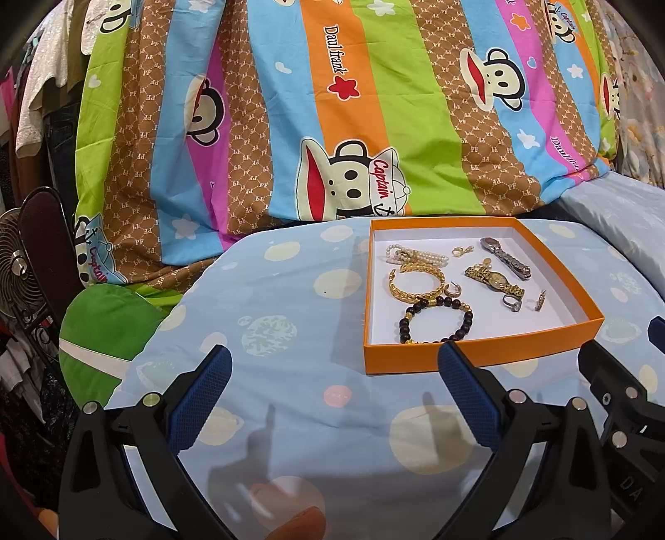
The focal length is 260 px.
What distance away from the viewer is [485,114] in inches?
16.79

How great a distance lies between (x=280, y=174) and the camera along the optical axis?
18.94 inches

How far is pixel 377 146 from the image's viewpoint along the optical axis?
17.65 inches

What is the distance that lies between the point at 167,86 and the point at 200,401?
574mm

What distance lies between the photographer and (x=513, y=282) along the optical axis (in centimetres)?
22.1

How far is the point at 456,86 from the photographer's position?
1.356 feet

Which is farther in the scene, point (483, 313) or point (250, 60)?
point (250, 60)

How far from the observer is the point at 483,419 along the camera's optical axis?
6.2cm

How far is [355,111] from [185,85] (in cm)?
37.2

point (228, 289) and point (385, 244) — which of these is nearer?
point (228, 289)

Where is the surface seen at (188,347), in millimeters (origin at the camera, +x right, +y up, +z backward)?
(-141, -76, -216)

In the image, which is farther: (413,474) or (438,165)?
(438,165)

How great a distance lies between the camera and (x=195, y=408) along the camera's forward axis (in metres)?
0.069

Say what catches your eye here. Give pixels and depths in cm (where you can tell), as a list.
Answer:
- orange box (478, 351): 14.5 cm
- fan (21, 266)
- green cushion (104, 328)
- striped cartoon-monkey sheet (353, 125): 44.4 cm
- gold bangle (412, 283)
- silver watch (505, 258): 24.8 cm

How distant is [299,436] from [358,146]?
0.476 meters

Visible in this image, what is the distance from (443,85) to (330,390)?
2.005ft

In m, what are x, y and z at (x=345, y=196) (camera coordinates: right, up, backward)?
(0.024, 0.130, -0.442)

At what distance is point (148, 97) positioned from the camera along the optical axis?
313 millimetres
